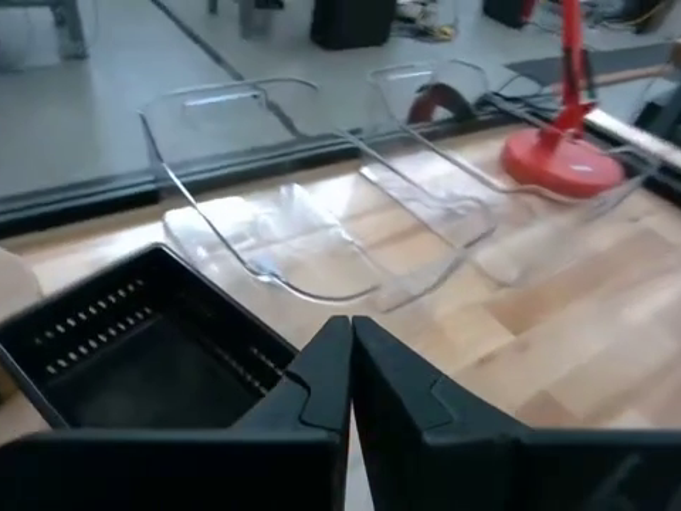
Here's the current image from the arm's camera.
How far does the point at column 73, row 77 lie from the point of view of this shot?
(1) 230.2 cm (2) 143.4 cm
(1) 230.2 cm

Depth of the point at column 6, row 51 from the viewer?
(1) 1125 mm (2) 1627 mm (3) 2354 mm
(3) 2354 mm

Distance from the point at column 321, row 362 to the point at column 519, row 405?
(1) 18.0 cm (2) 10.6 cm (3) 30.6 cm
(3) 30.6 cm

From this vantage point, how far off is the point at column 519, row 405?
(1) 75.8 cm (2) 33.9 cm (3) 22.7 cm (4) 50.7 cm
(2) 33.9 cm

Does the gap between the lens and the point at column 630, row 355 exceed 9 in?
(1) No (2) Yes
(2) Yes

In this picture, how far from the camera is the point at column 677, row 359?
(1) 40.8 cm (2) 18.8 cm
(1) 40.8 cm

